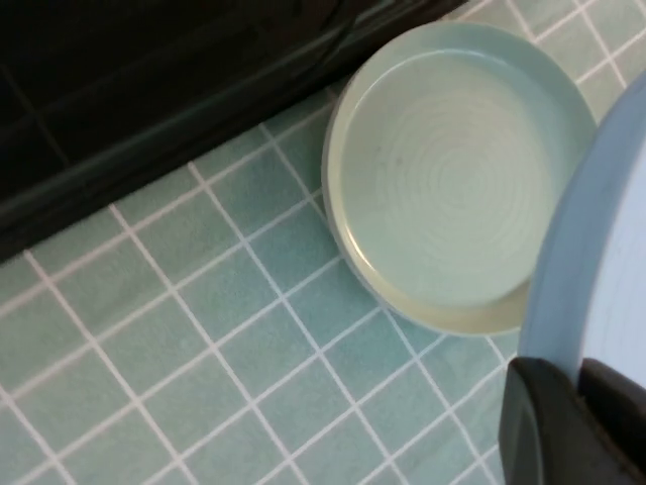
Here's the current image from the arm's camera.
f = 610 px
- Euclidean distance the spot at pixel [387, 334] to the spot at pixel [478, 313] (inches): 2.3
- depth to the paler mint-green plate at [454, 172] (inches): 14.6
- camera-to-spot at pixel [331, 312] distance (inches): 13.6
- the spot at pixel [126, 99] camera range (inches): 12.1
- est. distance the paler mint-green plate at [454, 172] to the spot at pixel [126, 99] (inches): 7.5
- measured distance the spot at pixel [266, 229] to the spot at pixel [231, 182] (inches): 1.2
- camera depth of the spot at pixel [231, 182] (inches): 12.9
